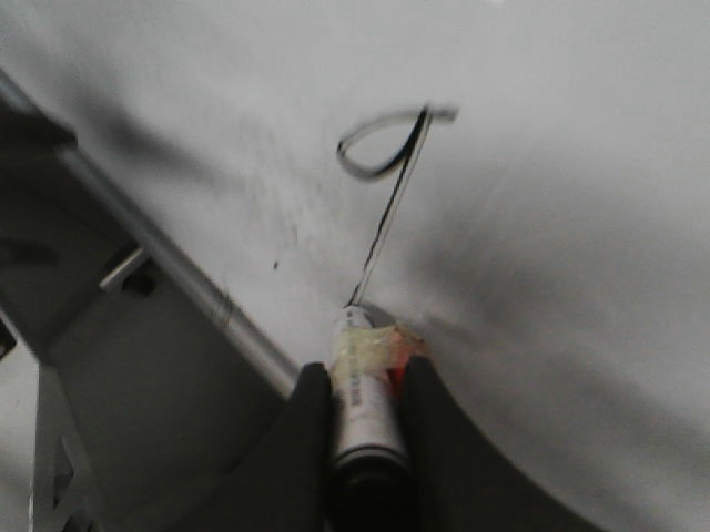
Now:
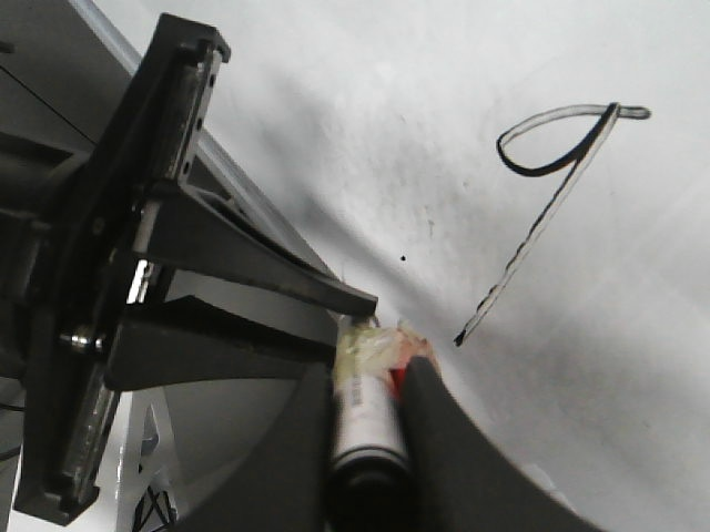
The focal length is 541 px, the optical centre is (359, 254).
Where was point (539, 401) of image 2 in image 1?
hidden
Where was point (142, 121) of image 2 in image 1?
moved
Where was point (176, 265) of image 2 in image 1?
moved
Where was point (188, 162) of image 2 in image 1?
moved
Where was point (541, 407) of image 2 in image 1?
hidden
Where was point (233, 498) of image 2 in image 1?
on the gripper
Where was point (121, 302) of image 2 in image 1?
out of view
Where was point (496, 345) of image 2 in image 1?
hidden
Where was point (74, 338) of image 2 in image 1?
out of view
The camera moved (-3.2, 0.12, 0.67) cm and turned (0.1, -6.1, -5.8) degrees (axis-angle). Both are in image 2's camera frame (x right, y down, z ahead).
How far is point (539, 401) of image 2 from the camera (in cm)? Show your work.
Match in image 1: hidden, so can't triangulate
Depth by eye ≈ 21.5 cm
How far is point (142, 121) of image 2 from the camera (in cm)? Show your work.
Match in image 1: it moved, so can't triangulate
Depth by eye ≈ 16.2 cm
